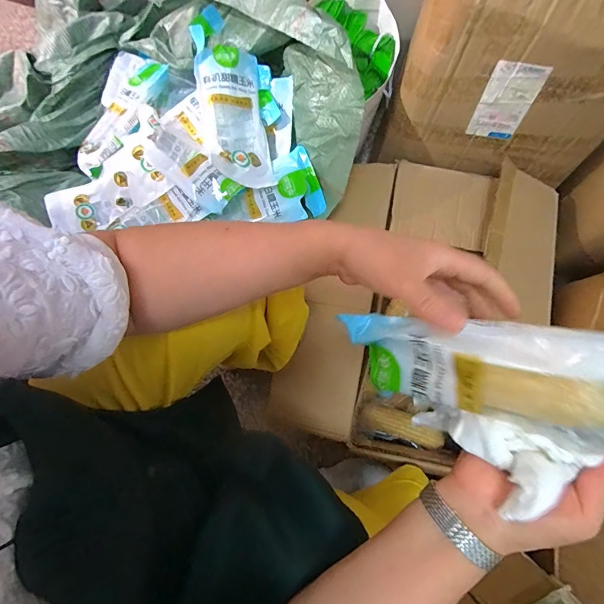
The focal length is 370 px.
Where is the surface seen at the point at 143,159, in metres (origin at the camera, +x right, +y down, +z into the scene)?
(-0.292, -0.262, 0.680)

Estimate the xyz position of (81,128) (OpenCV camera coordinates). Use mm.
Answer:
(-476, -375, 798)

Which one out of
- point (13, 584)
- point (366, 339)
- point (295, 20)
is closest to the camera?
point (13, 584)

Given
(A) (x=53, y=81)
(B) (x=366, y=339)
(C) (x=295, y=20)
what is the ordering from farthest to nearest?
(A) (x=53, y=81) → (C) (x=295, y=20) → (B) (x=366, y=339)

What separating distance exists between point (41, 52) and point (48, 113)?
0.129 metres

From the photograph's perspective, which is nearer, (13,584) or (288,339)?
(13,584)

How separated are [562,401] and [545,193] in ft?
1.969

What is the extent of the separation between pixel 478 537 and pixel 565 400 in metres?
0.113

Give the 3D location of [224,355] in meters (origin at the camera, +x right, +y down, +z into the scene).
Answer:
(-0.098, 0.069, 0.470)

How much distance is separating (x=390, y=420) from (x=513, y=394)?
0.494 m

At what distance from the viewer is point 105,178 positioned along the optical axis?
713 millimetres

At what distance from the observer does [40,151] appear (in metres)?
0.764

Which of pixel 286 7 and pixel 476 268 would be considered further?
pixel 286 7

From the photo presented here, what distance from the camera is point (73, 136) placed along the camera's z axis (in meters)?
0.782

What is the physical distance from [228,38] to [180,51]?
0.144m

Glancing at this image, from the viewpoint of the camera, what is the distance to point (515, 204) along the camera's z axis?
0.661 metres

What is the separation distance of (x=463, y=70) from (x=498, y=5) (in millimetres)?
91

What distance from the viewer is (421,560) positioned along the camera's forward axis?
0.841 ft

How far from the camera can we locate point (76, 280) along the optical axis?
26.0cm

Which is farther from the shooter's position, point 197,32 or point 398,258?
point 197,32

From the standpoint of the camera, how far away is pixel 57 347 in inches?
10.11

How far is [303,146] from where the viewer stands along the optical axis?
68.4 cm

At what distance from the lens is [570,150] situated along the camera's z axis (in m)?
0.642
